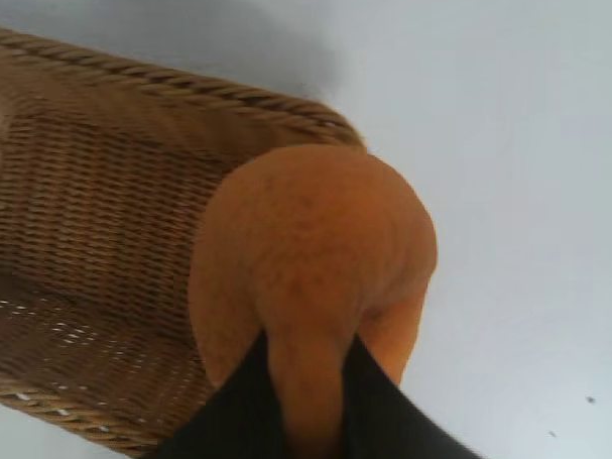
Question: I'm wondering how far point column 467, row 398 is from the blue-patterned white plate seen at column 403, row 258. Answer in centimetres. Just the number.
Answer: not in this picture

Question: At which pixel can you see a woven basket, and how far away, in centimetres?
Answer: column 90, row 197, 33.7 cm

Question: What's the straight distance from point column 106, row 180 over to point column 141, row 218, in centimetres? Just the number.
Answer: 3.4

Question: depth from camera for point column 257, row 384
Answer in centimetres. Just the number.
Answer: 8.7

